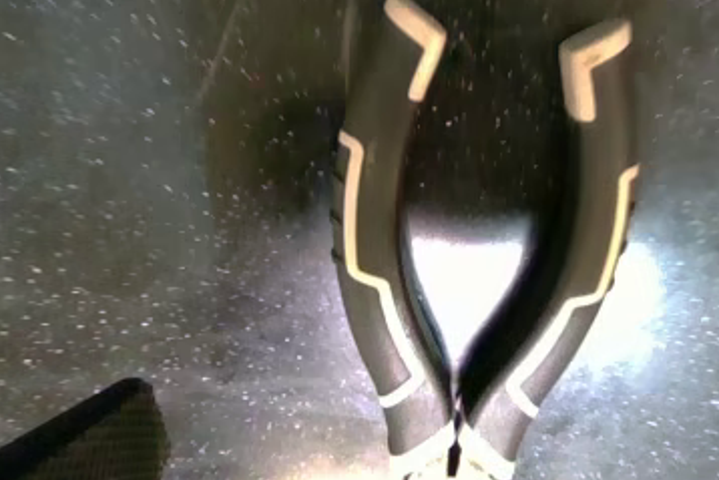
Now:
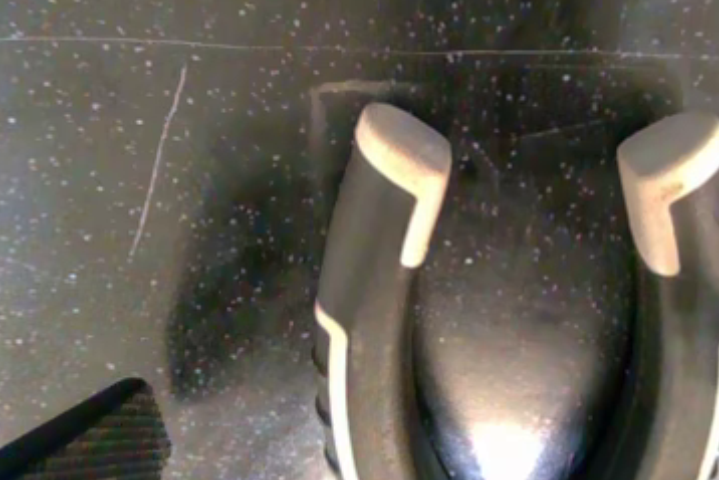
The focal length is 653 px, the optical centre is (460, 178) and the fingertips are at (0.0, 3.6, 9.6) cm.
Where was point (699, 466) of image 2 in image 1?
[601, 274]
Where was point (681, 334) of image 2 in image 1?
[594, 169]
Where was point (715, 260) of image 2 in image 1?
[620, 115]
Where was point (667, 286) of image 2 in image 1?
[586, 133]
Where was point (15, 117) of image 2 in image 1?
out of view
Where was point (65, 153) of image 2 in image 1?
[160, 14]
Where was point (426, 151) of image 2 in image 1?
[432, 22]
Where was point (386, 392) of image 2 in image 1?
[388, 197]
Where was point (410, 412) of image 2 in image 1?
[399, 225]
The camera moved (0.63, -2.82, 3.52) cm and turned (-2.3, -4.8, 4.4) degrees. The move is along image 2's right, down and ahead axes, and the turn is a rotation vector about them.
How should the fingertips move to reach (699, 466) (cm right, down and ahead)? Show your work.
In image 1: (601, 274)
Lens distortion: small
With the camera's turn undone = (601, 274) rotated by (2.3, 4.8, -4.4) degrees = (665, 236)
Parallax in y = 236 - 466 = -230 px
Pixels from centre = 236 - 178 = 58 px
Depth = (focal length * move down - pixels from centre * move ahead) / parallax = (653 * (-2.82) - 58 * 3.52) / (-230) = (-1841.46 - 204.16) / (-230) = -2045.62 / (-230) = 8.9 cm
Right of the camera = (x - centre x) * depth / focal length = (699 - 460) * 8.9 / 653 = 3.3 cm
Down from the camera = (y - centre y) * depth / focal length = (466 - 178) * 8.9 / 653 = 3.9 cm
Offset = (right, down, depth) - fingertips = (3.3, 3.9, 8.9) - (0.0, 3.6, 9.6) = (3.3, 0.3, -0.7) cm
Would closing now pinch that exact spot? maybe
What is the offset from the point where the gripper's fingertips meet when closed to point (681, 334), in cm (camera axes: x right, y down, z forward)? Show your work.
In image 1: (594, 169)
Lens distortion: small
With the camera's turn undone = (594, 169) rotated by (2.3, 4.8, -4.4) degrees = (650, 130)
Parallax in y = 130 - 334 = -204 px
Pixels from centre = 130 - 178 = -48 px
Depth = (focal length * move down - pixels from centre * move ahead) / parallax = (653 * (-2.82) - (-48) * 3.52) / (-204) = (-1841.46 - (-168.96)) / (-204) = -1672.5 / (-204) = 8.2 cm
Right of the camera = (x - centre x) * depth / focal length = (681 - 460) * 8.2 / 653 = 2.8 cm
Down from the camera = (y - centre y) * depth / focal length = (334 - 178) * 8.2 / 653 = 2.0 cm
Offset = (right, down, depth) - fingertips = (2.8, 2.0, 8.2) - (0.0, 3.6, 9.6) = (2.8, -1.6, -1.4) cm
Would closing now pinch that exact spot? no
